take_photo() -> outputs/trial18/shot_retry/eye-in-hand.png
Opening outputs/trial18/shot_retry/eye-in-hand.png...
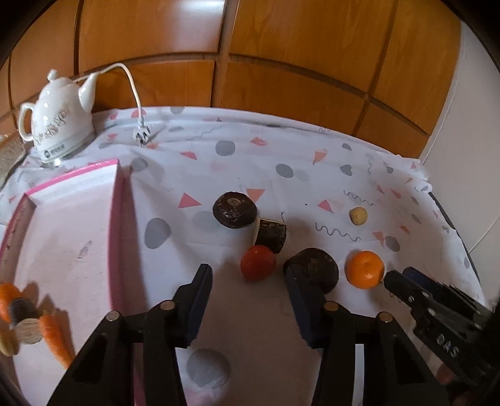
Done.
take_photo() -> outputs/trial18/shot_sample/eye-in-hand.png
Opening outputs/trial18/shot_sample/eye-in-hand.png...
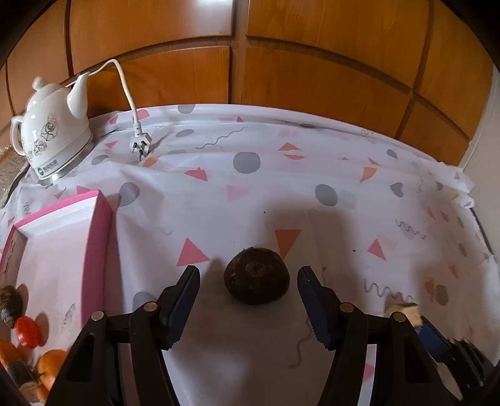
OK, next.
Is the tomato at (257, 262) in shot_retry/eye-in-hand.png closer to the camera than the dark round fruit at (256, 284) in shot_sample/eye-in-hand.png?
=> no
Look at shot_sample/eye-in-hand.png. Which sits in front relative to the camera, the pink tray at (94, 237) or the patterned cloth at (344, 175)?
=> the pink tray
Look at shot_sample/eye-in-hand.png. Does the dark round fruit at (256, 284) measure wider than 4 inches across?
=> no
